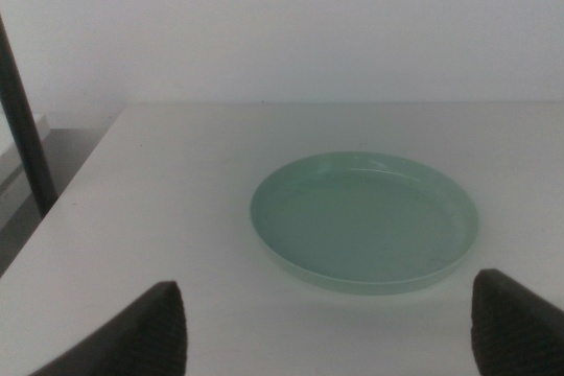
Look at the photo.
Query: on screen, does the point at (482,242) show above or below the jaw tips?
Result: Above
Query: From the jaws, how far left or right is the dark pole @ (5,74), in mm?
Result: Left by 242 mm
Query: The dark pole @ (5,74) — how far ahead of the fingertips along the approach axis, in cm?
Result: ~27.0 cm
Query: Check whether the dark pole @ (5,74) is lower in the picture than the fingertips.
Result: No
